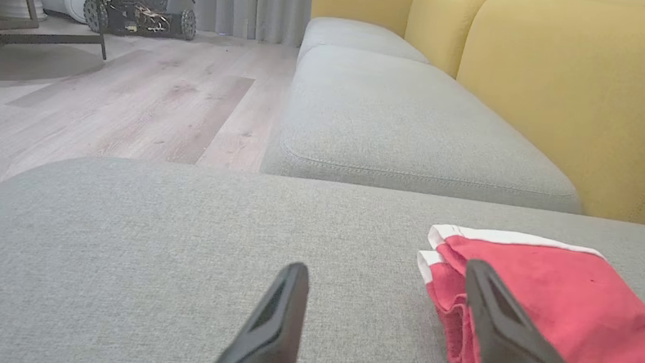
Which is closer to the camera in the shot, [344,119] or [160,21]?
[344,119]

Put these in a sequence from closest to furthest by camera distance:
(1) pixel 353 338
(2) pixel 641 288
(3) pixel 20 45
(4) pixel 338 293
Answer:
(1) pixel 353 338 → (4) pixel 338 293 → (2) pixel 641 288 → (3) pixel 20 45

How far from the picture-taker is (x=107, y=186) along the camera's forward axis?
0.405 m

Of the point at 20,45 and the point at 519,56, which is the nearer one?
the point at 519,56

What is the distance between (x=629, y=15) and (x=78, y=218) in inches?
36.01

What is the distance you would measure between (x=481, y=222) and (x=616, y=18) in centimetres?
63.1

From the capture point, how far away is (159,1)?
3093mm

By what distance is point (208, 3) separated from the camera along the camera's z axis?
356.6cm

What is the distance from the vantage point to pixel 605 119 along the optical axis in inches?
27.03

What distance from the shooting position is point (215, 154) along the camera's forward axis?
1.402 metres

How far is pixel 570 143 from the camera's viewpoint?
77.3 centimetres

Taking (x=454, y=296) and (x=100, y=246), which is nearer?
(x=454, y=296)

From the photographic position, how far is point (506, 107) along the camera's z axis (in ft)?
3.588

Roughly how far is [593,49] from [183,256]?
851 millimetres

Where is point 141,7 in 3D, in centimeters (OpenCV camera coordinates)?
(-119.0, -114.4, 301.6)

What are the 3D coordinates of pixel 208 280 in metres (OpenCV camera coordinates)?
(-0.077, 0.068, 0.281)

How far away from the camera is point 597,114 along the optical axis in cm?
70.8

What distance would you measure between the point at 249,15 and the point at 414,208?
11.552 ft

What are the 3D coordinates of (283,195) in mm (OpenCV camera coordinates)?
(-38, 15, 417)

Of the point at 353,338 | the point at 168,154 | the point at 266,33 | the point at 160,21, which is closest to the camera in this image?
the point at 353,338

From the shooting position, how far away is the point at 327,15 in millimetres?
2825

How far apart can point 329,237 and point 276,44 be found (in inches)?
138.99

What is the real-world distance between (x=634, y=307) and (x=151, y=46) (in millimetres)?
3005
